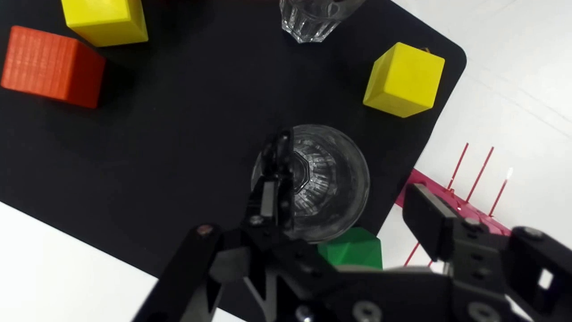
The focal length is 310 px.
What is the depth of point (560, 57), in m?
0.36
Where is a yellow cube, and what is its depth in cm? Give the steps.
Location: (408, 68)
Edge pixels: (393, 114), (415, 48)
Size in pixels = sqrt((415 - 393)^2 + (114 - 48)^2) = 70 px
Physical size ≈ 6.6 cm
Distance from the camera = focal length * physical size / size in pixels = 310 * 6.6 / 70 = 29.2 cm
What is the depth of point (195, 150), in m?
0.31
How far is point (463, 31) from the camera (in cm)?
34.1
